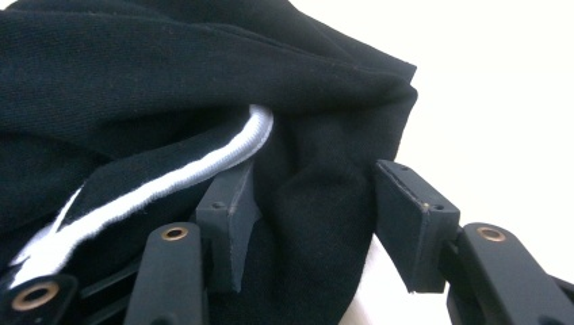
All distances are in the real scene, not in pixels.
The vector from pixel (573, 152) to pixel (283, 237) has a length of 15.6 centimeters.
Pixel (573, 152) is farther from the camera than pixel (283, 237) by 5.2 centimeters.
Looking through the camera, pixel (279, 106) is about 9.9 centimeters away.
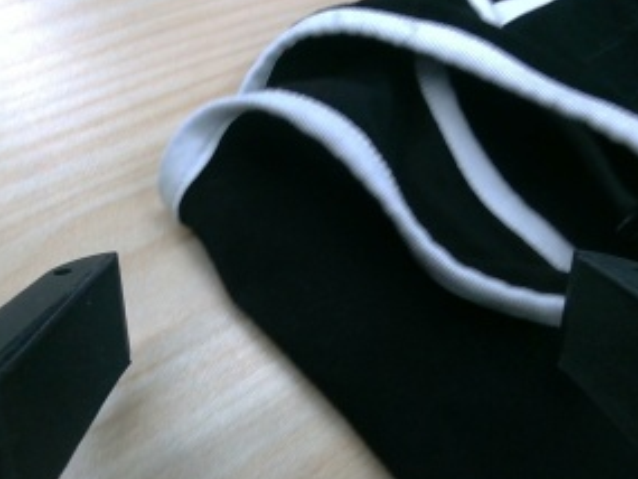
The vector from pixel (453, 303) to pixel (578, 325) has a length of 2.9 centimeters.
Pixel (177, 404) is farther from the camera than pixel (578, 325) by 2.2 centimeters.
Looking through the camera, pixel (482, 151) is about 13.2 centimeters away.
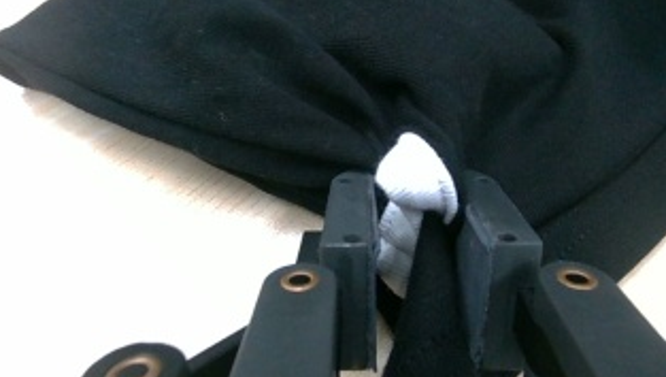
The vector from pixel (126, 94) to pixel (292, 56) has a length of 4.4 centimeters.
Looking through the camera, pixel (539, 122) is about 15.9 centimeters away.
